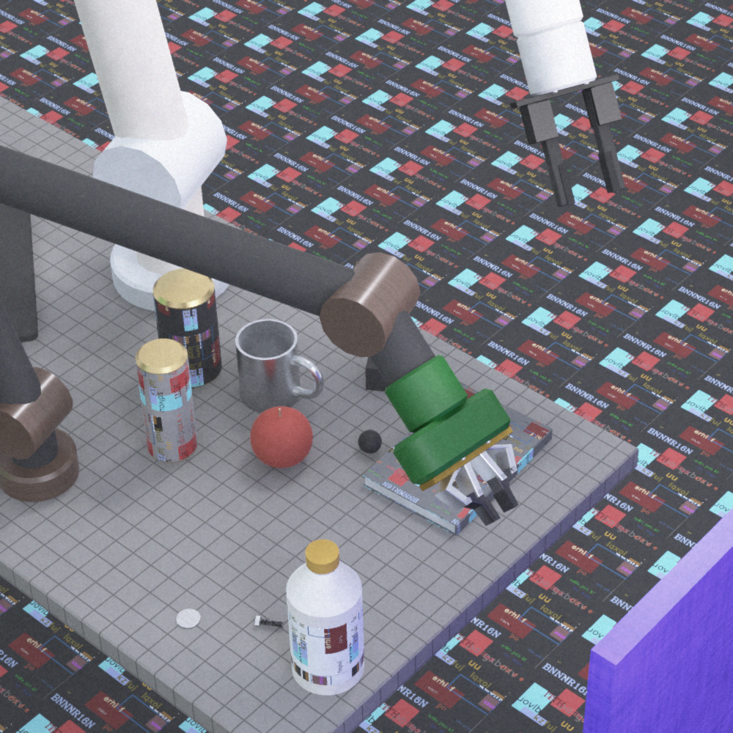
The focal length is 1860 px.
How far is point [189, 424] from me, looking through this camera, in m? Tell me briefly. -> Somewhere near 1.94 m.
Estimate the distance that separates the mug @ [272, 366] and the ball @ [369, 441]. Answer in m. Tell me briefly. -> Estimated: 0.13 m.
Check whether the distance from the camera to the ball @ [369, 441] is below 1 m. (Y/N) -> N.
